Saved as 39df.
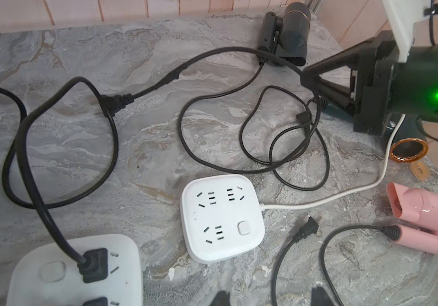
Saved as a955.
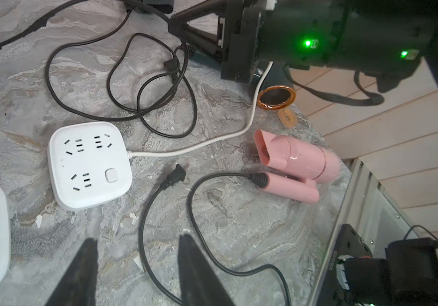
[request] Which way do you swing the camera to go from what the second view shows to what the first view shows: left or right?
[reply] left
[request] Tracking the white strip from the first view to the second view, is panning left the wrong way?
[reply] no
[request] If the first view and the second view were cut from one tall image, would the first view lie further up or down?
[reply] up
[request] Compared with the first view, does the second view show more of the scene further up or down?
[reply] down
